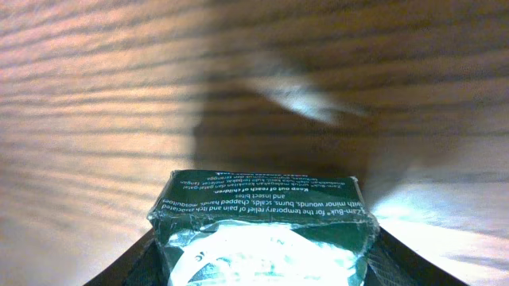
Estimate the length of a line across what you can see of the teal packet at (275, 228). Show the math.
Physical size ≈ 5.8 cm
Edges: (153, 228), (378, 228)
Size in pixels = 378 - 153 = 225 px
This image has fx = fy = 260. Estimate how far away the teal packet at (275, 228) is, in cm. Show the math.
Distance from the camera = focal length · physical size / size in pixels = 260 · 5.8 / 225 = 6.7 cm
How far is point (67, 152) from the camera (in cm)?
13.1
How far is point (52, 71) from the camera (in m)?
0.105
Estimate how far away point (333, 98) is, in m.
0.076
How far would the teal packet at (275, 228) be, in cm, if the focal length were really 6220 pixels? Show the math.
Distance from the camera = focal length · physical size / size in pixels = 6220 · 5.8 / 225 = 160.3 cm
